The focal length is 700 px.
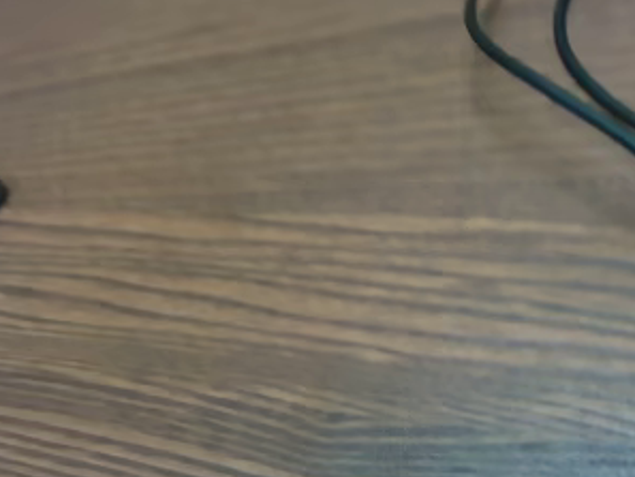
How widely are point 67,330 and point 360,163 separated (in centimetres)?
11.9

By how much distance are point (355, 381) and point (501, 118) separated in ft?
0.369

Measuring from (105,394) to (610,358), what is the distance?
0.154 m

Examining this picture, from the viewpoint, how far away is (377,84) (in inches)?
11.13

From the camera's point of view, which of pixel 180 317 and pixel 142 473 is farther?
pixel 180 317

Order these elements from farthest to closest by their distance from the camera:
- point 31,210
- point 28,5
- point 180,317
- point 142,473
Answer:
point 28,5 > point 31,210 > point 180,317 > point 142,473

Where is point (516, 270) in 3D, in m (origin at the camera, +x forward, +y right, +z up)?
(0.206, 0.060, -0.010)

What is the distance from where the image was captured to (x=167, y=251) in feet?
0.845

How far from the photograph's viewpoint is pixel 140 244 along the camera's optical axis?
0.869 feet

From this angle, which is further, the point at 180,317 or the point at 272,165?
the point at 272,165

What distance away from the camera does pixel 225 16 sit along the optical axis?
13.81 inches

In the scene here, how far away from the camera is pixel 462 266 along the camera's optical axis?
0.213 metres

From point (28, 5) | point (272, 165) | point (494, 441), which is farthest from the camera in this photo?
point (28, 5)

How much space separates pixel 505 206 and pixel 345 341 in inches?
2.68

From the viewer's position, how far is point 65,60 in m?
0.372

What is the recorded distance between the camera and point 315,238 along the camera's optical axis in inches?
9.41

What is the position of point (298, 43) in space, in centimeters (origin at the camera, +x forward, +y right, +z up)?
(31.7, -0.8, 8.6)

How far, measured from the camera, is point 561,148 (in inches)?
9.09

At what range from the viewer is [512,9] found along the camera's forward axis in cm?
28.7

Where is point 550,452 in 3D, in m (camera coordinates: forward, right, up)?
(0.168, 0.059, -0.054)

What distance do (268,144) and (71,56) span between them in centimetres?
15.2

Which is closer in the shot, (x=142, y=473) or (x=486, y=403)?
(x=486, y=403)

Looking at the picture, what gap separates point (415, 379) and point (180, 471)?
7.3 centimetres
